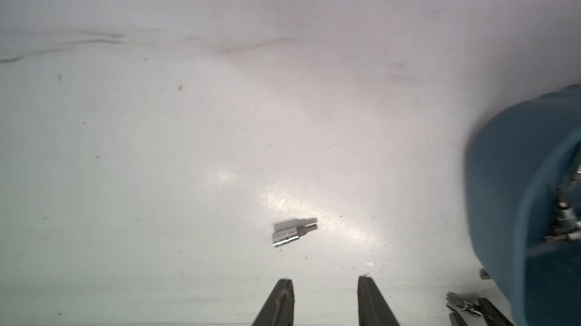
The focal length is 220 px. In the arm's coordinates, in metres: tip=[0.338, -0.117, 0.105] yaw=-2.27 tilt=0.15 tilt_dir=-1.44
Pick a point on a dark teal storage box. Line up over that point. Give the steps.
Dark teal storage box: pixel (560, 281)
Going straight down, the gripper lands at: (301, 185)
Error right in the image ≈ 0.220 m
Error up in the image ≈ -0.079 m
Image right, in the arm's axes = (cos(yaw), sin(yaw)) = (cos(-2.27), sin(-2.27)) = (-0.644, -0.765)
Image up, in the arm's axes = (-sin(yaw), cos(yaw)) = (0.765, -0.644)
Move = error right × image right + error up × image up = 0.220 × (-0.644, -0.765) + (-0.079) × (0.765, -0.644) = (-0.202, -0.117) m
New position = tip + move = (0.338, -0.117) + (-0.202, -0.117) = (0.136, -0.234) m
Length of the move = √((-0.202)² + (-0.117)²) = 0.233 m
Lined up already (within 0.02 m)? 0.233 ≥ 0.02, so no
